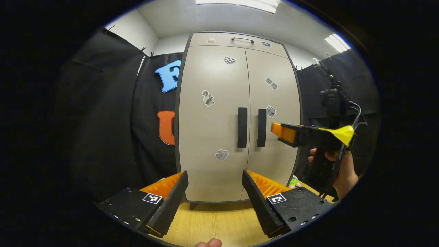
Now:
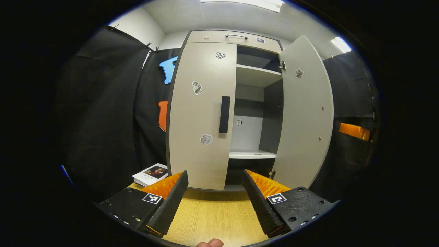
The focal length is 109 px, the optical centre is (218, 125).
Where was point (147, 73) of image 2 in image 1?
[143, 81]
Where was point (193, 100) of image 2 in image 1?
[205, 111]
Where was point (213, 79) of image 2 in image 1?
[225, 87]
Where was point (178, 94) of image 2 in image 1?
[186, 104]
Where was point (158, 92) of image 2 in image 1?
[156, 101]
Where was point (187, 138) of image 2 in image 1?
[200, 154]
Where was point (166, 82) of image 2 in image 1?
[163, 90]
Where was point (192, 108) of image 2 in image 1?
[204, 122]
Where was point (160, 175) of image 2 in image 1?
hidden
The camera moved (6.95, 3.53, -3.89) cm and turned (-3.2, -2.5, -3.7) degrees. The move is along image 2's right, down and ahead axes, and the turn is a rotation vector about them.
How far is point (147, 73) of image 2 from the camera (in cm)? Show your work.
Same point in image 1: (143, 81)
Lens distortion: too large to triangulate
Depth by eye ≈ 74.9 cm
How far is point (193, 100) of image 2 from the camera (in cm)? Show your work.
Same point in image 1: (205, 111)
Lens distortion: small
Corrected for the turn = (205, 111) rotated by (3.2, 2.5, 3.7) degrees = (211, 104)
Shift in x = 211 − 193 = 18 px
Pixels from centre = 211 − 218 = -7 px
Depth = (focal length × move right − pixels from centre × move ahead) ÷ shift = (109 × 6.95 − (-7) × (-3.89)) ÷ 18 = (757.55 − 27.23) ÷ 18 = 730.32 ÷ 18 = 40.6 cm
